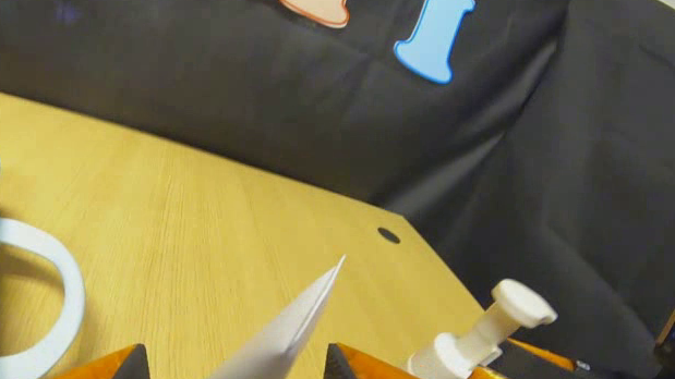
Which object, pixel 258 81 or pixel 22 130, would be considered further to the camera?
pixel 258 81

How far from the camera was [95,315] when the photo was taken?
0.20 m

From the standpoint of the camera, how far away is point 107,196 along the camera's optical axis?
339mm

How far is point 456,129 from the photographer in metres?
0.79

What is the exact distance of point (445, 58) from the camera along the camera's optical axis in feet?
2.27

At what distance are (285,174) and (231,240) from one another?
0.32 metres

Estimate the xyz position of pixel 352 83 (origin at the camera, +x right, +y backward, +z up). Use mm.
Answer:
(38, -643, 229)

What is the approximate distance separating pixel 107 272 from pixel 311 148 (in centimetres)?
49.7

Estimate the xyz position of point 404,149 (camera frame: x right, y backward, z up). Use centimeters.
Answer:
(15.0, -76.0, 9.9)

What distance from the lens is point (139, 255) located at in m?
0.28

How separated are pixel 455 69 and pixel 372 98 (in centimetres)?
22.7

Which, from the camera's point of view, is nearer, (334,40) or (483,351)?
(483,351)

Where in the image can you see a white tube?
(256, 365)

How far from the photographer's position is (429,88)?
71.0cm

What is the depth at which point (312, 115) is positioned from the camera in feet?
2.13

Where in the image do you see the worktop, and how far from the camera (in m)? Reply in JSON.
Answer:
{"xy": [191, 202], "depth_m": 0.431}

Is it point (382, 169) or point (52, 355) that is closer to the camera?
point (52, 355)

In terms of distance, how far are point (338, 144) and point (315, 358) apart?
49.9 centimetres

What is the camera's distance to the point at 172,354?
207 mm
